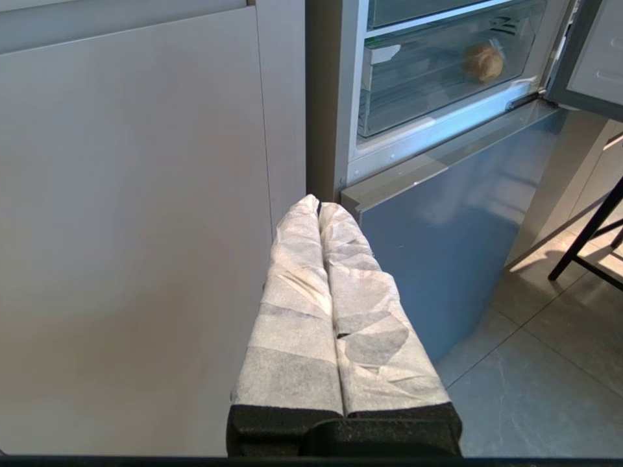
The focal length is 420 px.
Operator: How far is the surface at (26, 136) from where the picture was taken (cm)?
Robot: 38.3 centimetres
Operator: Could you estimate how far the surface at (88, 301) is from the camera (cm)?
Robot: 52.1 centimetres
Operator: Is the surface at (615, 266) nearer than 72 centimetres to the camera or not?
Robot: No
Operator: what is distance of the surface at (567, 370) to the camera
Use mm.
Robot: 1378 millimetres
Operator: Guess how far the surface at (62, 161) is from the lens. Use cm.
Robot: 41.5 centimetres
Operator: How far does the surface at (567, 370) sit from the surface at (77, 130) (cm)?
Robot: 151.3 centimetres
